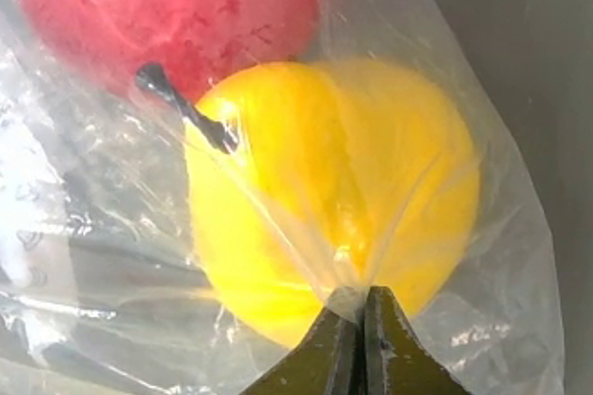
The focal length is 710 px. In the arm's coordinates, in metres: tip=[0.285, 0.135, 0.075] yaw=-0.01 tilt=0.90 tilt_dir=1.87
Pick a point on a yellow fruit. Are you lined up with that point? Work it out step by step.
Yellow fruit: at (347, 185)
Going straight down, the gripper lands at: (443, 268)
Error right in the picture ≈ -0.005 m
Error up in the picture ≈ 0.024 m
Picture right, in the arm's axes = (cos(yaw), sin(yaw)) = (cos(-0.01), sin(-0.01)) = (1.000, -0.010)
Picture up, in the arm's axes = (-sin(yaw), cos(yaw)) = (0.010, 1.000)
Move = error right × picture right + error up × picture up = -0.005 × (1.000, -0.010) + 0.024 × (0.010, 1.000) = (-0.005, 0.024) m
New position = tip + move = (0.285, 0.135) + (-0.005, 0.024) = (0.280, 0.159) m
Length of the move = √((-0.005)² + 0.024²) = 0.025 m
Lined up (within 0.02 m)? 0.025 ≥ 0.02, so no
